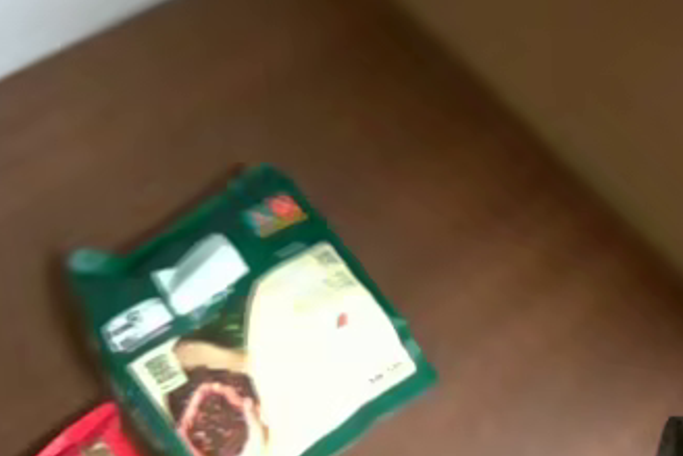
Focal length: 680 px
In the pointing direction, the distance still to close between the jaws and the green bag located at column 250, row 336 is 13.2 inches.
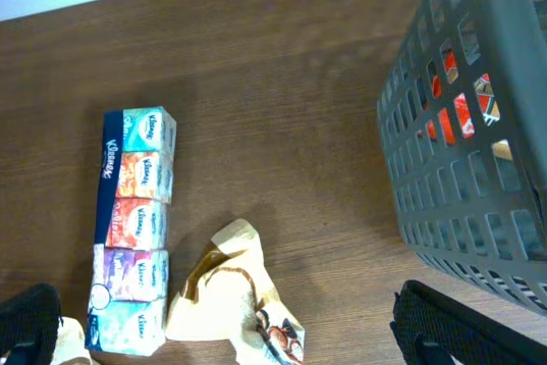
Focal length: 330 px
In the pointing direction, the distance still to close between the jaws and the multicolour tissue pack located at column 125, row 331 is 6.5 inches.
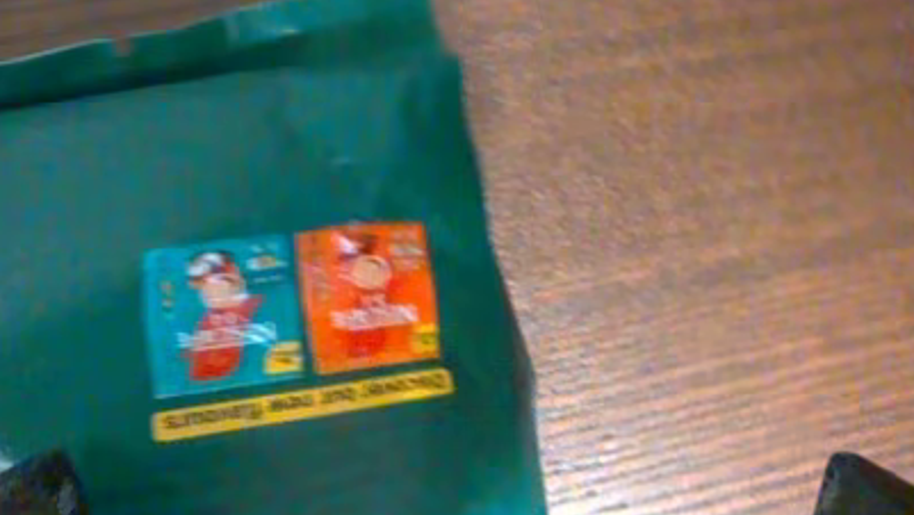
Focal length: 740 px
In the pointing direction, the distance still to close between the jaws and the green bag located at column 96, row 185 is 1.5 inches.
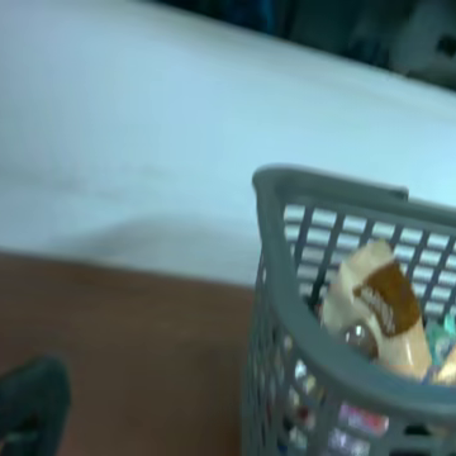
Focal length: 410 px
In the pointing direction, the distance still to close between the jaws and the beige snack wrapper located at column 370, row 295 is 11.1 inches.
